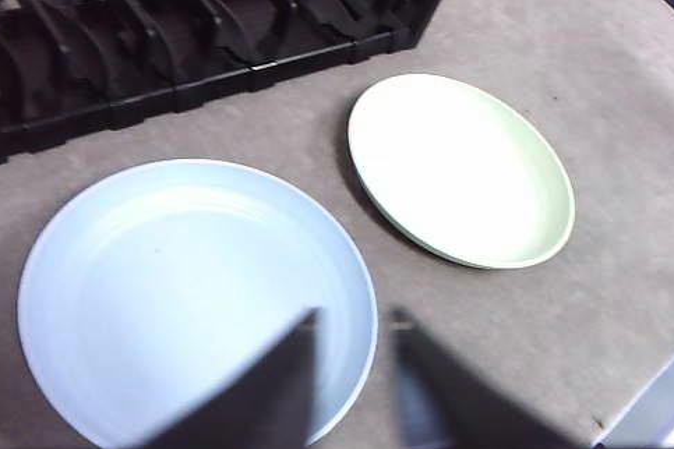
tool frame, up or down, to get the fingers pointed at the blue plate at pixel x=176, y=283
down

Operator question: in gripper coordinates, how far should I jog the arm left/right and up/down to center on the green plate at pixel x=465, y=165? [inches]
right 3.7, down 3.6

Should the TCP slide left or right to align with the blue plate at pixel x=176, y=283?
left

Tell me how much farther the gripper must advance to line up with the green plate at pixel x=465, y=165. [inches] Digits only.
16.0

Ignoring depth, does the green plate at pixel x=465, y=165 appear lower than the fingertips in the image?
no

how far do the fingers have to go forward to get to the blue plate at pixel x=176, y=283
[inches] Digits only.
9.0

